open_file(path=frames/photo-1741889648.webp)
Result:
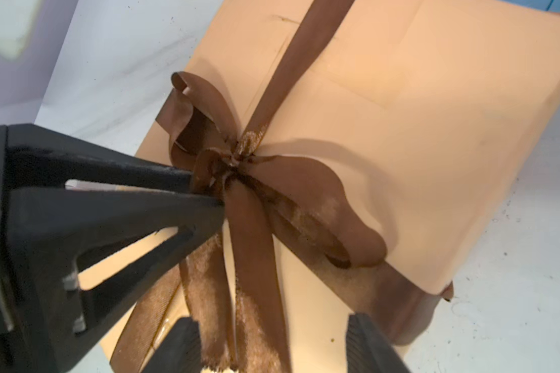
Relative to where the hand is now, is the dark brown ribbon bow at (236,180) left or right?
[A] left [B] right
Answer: [A] left
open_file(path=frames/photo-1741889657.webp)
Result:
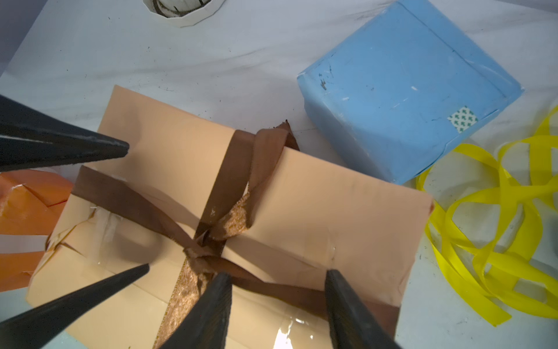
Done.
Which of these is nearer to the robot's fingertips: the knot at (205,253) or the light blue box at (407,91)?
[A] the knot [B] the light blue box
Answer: [A] the knot
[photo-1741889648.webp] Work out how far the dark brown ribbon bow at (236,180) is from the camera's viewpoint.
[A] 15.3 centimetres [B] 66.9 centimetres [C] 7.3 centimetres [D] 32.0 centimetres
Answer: [A] 15.3 centimetres
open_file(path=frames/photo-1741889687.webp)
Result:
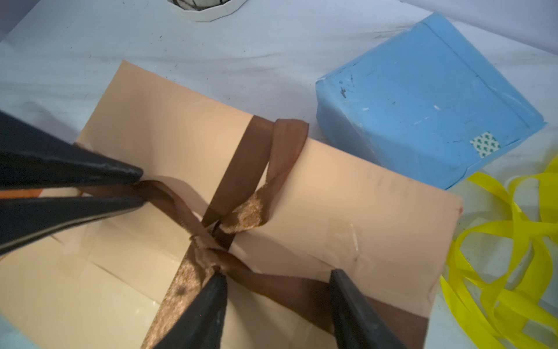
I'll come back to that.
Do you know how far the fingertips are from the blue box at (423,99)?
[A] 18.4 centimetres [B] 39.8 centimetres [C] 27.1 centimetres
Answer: [A] 18.4 centimetres
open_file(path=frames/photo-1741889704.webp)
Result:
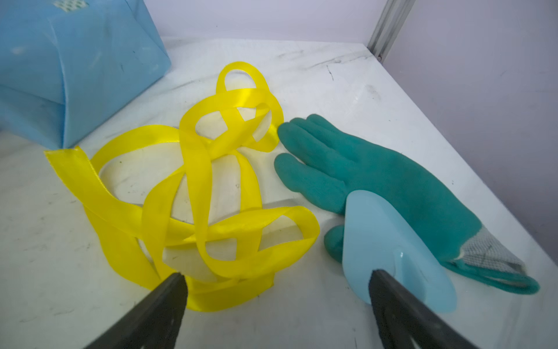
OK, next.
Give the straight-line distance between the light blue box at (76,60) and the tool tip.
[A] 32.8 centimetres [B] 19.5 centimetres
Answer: [B] 19.5 centimetres
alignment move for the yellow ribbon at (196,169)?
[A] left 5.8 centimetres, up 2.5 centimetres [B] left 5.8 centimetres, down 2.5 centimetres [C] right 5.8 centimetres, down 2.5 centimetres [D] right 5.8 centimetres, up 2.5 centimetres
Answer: [A] left 5.8 centimetres, up 2.5 centimetres
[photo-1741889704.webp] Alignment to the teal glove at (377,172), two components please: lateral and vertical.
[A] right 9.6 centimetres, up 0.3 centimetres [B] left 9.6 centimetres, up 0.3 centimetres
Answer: [A] right 9.6 centimetres, up 0.3 centimetres
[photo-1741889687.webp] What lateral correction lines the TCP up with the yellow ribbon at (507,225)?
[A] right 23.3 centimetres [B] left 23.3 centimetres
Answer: [A] right 23.3 centimetres
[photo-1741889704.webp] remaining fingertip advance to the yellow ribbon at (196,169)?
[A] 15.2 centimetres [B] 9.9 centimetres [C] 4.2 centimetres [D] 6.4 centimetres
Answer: [D] 6.4 centimetres
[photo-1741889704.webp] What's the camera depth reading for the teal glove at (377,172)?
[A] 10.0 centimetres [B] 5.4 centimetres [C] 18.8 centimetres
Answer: [C] 18.8 centimetres
